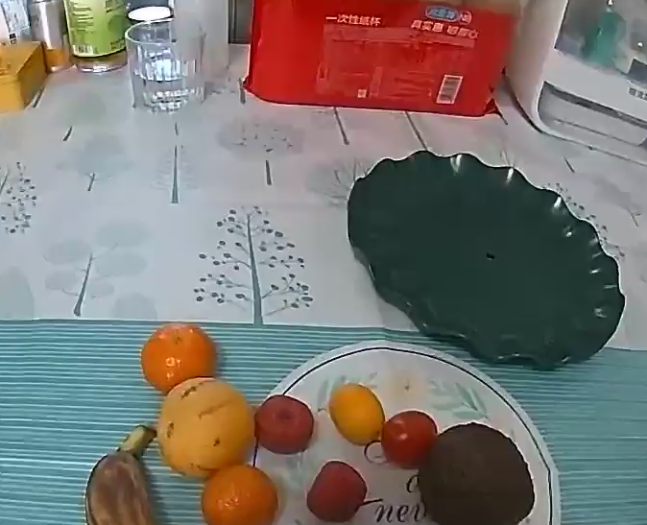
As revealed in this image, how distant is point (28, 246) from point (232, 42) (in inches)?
17.54

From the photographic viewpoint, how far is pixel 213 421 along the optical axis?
0.937 feet

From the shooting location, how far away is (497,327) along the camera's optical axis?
425 millimetres

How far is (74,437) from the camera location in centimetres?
31.6

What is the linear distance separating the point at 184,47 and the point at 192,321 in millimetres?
351

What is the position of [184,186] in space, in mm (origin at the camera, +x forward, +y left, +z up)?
(505, 118, 69)

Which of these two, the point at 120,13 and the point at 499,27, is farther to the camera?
the point at 120,13

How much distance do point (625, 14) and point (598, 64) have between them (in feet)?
0.257

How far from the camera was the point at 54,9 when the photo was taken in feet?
2.016

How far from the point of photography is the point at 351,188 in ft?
1.748

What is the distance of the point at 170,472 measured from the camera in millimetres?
310

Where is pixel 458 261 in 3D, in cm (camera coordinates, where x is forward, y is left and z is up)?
(46.9, -10.8, 0.4)

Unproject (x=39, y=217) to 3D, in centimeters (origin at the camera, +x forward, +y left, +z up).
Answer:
(45.5, 23.3, 4.7)

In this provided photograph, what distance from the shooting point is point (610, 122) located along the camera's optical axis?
670 mm

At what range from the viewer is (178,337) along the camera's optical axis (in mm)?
338

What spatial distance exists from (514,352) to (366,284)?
12.0 centimetres

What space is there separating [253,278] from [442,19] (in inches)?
13.89

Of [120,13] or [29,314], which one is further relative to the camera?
[120,13]

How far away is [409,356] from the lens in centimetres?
40.0

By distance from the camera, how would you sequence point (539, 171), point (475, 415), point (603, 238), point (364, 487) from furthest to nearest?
point (539, 171) → point (603, 238) → point (475, 415) → point (364, 487)

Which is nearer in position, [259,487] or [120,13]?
[259,487]

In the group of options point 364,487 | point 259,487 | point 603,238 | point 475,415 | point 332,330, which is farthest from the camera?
point 603,238

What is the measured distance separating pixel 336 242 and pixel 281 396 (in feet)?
0.575
